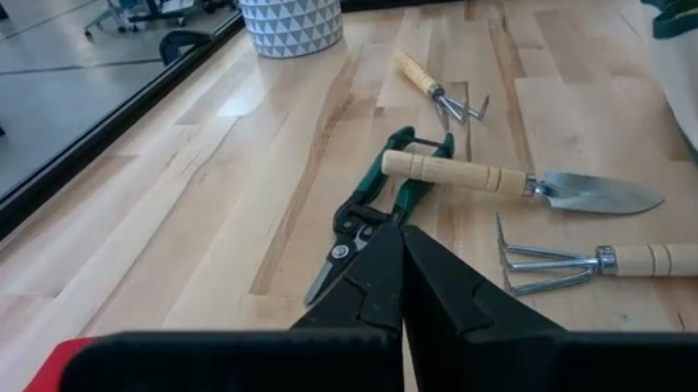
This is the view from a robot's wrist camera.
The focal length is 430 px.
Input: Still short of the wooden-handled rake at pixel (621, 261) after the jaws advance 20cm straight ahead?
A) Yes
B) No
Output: B) No
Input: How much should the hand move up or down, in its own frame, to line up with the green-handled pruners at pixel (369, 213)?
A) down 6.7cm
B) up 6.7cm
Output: A) down 6.7cm
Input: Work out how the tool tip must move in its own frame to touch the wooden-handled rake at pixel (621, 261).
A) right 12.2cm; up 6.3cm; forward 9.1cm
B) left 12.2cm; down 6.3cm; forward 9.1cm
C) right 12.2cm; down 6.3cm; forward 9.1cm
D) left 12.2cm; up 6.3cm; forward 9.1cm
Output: C) right 12.2cm; down 6.3cm; forward 9.1cm
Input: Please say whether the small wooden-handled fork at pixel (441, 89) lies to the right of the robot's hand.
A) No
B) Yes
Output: B) Yes
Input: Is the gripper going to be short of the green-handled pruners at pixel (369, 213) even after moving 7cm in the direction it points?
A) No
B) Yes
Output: B) Yes
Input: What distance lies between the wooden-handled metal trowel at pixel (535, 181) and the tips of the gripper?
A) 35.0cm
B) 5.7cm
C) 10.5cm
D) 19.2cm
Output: D) 19.2cm
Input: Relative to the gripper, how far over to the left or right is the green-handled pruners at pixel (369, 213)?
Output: left 0.6cm
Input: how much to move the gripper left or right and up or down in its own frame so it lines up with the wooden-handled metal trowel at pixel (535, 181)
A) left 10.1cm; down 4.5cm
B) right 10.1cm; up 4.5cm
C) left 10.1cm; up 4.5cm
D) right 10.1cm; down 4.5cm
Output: D) right 10.1cm; down 4.5cm
